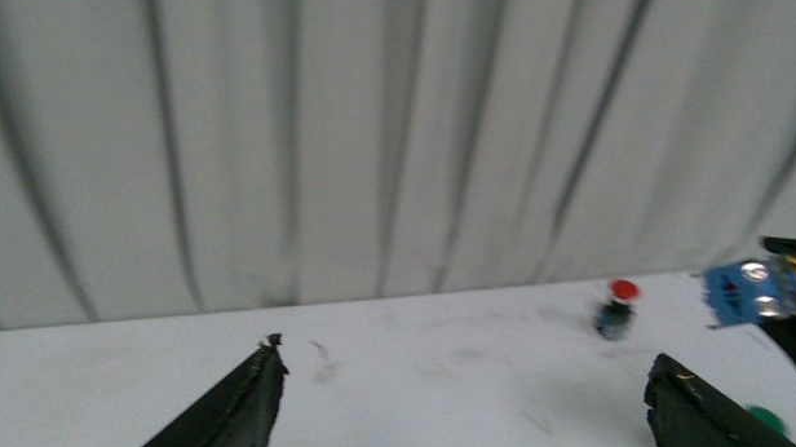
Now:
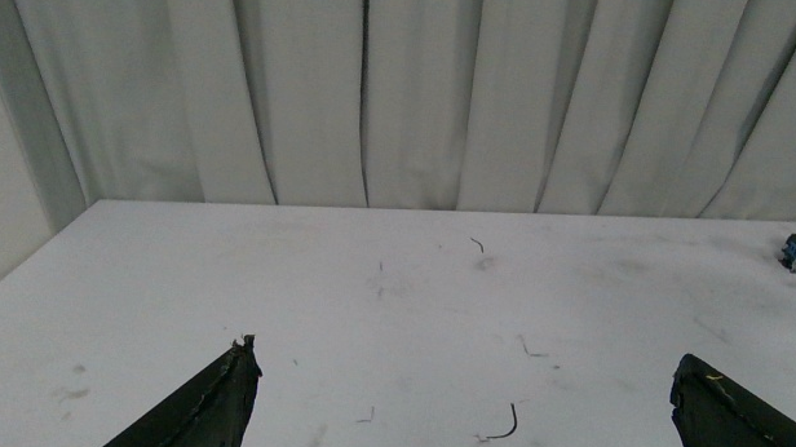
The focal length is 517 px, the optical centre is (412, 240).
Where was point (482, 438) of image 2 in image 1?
out of view
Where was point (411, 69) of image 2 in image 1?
[228, 183]
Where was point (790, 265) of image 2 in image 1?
[603, 333]
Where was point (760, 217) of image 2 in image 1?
[580, 279]
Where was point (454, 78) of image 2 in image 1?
[276, 188]
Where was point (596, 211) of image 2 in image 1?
[436, 289]
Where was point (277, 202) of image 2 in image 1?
[92, 318]
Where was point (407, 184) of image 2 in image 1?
[241, 287]
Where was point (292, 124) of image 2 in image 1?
[98, 245]
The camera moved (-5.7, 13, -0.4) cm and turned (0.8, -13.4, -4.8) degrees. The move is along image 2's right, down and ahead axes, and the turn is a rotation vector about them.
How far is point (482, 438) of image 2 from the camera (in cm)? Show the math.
Same point in image 1: out of view, so can't triangulate
Depth ≈ 38.9 cm
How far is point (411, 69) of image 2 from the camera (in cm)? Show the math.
Same point in image 1: (228, 183)
Lens distortion: small
Corrected for the turn = (228, 183) rotated by (-0.8, 13.4, 4.8) degrees = (361, 184)
Shift in y = 184 − 69 = 115 px
Pixels from centre = 184 − 240 = -56 px
Depth = (focal length × move down − pixels from centre × move ahead) / shift = (517 × 13 − (-56) × (-0.4)) / 115 = (6721 − 22.4) / 115 = 6698.6 / 115 = 58.2 cm
